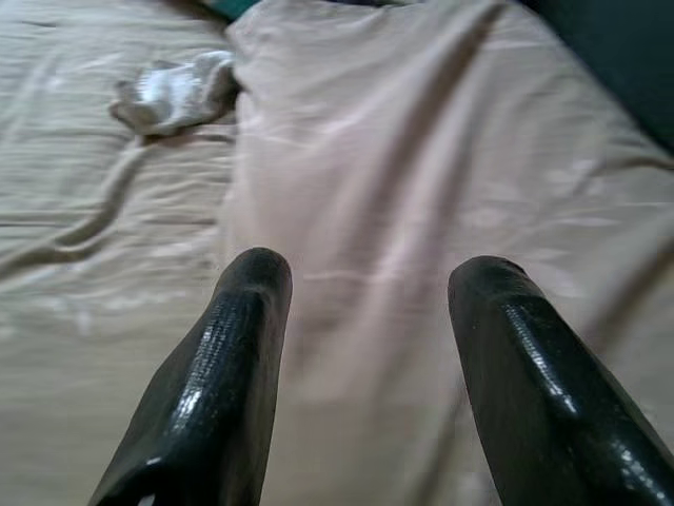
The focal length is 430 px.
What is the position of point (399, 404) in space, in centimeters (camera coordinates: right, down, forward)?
(2.7, 7.0, 19.4)

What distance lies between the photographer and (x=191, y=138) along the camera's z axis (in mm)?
516

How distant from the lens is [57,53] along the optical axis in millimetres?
614

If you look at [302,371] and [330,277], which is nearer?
[302,371]

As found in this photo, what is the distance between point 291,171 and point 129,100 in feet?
1.068

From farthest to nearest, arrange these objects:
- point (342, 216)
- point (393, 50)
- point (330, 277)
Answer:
1. point (393, 50)
2. point (342, 216)
3. point (330, 277)

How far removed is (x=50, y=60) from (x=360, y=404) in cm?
68.1

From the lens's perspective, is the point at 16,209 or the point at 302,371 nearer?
the point at 302,371

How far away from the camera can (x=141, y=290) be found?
0.367 m

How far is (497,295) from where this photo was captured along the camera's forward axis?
8.0cm

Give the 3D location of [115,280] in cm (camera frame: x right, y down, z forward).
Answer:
(-19.9, 2.5, 37.2)

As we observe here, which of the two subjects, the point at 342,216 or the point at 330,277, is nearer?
the point at 330,277

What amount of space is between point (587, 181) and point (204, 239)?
0.331 meters

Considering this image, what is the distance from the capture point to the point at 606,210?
0.920 feet

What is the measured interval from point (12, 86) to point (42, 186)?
216mm

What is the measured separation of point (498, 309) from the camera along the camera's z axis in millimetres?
76

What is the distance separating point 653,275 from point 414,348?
14.9 centimetres

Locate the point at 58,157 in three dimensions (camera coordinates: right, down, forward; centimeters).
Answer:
(-32.0, -10.8, 47.6)

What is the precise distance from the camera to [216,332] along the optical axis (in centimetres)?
6.4

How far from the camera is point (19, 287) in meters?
0.359

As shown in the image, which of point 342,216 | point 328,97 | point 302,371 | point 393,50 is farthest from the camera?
point 393,50

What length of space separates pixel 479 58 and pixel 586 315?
1.031 feet

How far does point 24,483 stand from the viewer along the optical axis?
261 mm
